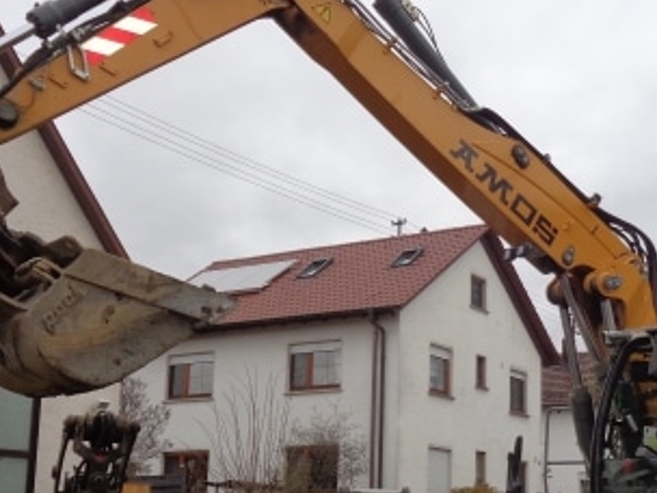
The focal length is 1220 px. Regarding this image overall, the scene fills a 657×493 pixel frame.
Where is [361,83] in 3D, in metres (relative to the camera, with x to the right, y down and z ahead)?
(0.23, -1.07, 8.13)

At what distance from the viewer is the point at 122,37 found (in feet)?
23.0

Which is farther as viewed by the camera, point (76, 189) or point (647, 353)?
point (76, 189)

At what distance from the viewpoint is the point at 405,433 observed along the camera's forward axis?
87.6 feet

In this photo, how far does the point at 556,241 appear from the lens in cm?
849

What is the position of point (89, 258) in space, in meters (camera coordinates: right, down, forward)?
(-1.16, 0.06, 6.15)

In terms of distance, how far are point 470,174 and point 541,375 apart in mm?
26575

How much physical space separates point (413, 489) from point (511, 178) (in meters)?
19.3

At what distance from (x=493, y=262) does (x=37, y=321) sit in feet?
84.8

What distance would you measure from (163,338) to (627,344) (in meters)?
3.34

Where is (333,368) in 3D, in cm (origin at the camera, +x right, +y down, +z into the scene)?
(13, 279, 2783)

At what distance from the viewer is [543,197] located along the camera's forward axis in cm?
849

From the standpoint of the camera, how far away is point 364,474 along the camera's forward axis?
1033 inches

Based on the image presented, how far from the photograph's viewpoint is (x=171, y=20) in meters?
7.20

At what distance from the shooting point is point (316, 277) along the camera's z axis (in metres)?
30.0

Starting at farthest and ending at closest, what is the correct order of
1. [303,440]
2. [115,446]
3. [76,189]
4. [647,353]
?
[303,440]
[76,189]
[115,446]
[647,353]

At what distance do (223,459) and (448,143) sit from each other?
2081 cm

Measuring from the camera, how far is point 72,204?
15.3 meters

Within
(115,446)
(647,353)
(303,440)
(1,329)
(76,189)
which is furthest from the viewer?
(303,440)

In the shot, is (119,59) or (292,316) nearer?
(119,59)

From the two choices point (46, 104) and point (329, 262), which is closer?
point (46, 104)

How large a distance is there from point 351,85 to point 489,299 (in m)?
23.0

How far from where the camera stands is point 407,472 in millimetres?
26571
